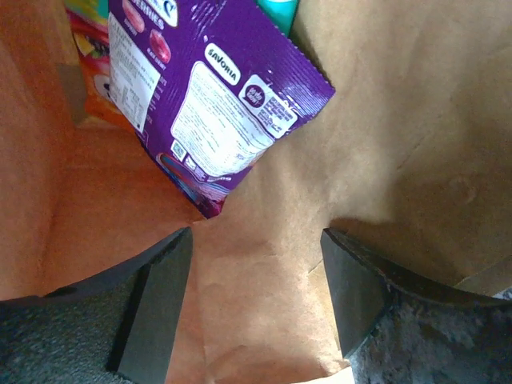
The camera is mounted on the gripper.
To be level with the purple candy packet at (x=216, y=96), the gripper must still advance 0.069 m.
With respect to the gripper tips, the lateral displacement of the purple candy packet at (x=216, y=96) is 0.023 m left.
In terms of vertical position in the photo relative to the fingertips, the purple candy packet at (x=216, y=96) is further up.
